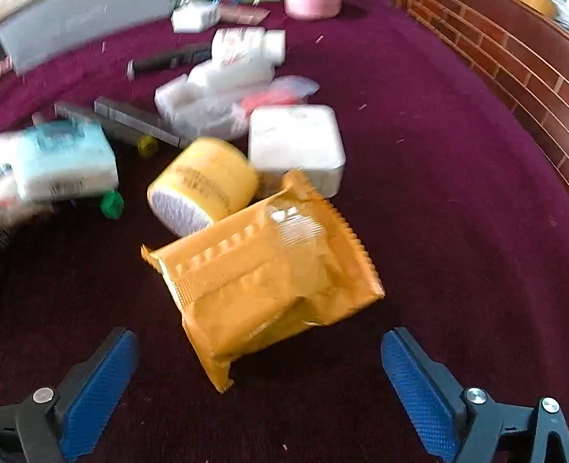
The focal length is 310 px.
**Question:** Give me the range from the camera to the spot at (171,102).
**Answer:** approx. 16.9 cm

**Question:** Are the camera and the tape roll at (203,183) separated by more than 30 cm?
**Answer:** nope

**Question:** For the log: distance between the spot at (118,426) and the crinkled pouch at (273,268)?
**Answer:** approx. 9.3 cm

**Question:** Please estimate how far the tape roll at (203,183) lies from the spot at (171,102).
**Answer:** approx. 8.9 cm

